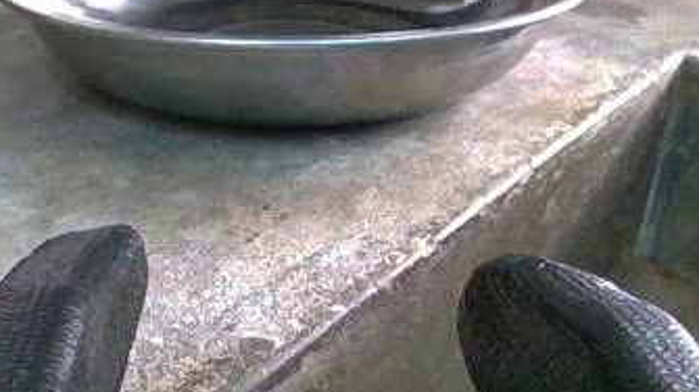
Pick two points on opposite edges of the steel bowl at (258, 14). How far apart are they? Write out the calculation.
Real size: about 12.3 cm
Opposite edges: (26, 14), (558, 14)
Size in pixels = 558 - 26 = 532 px
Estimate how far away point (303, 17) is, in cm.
28.9
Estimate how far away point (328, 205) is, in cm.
17.7
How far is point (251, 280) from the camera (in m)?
0.153
